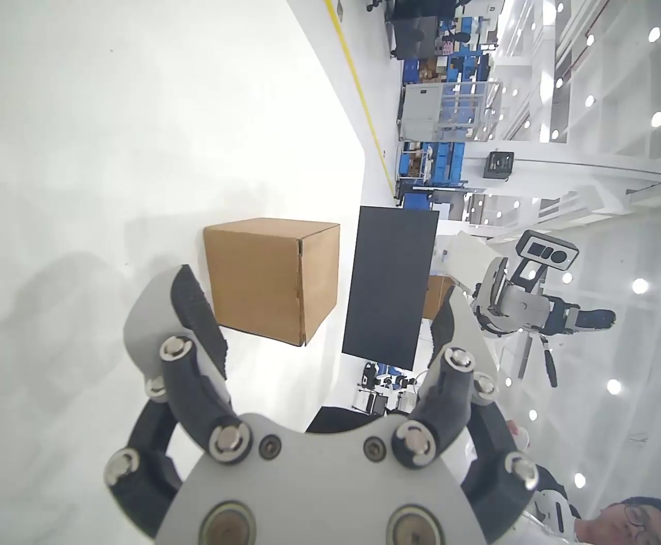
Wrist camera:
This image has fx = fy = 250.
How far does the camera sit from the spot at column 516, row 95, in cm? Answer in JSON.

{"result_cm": 652.3}

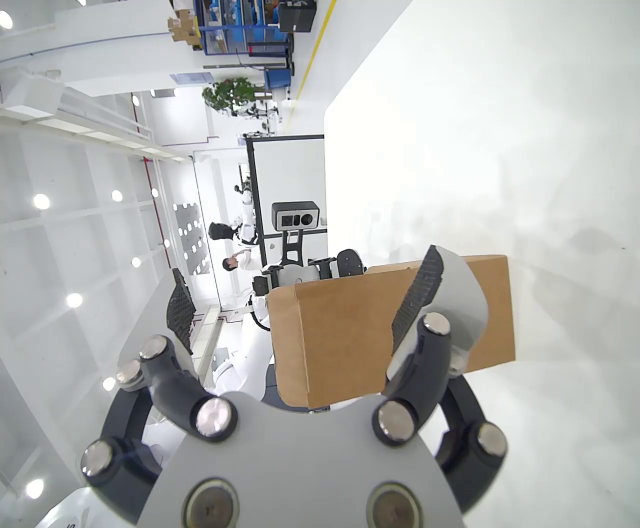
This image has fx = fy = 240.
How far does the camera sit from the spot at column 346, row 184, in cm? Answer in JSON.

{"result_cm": 51.3}

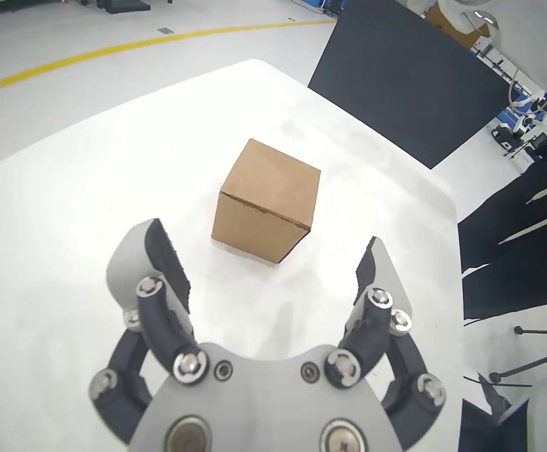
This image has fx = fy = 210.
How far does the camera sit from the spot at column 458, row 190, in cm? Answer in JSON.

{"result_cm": 207.3}

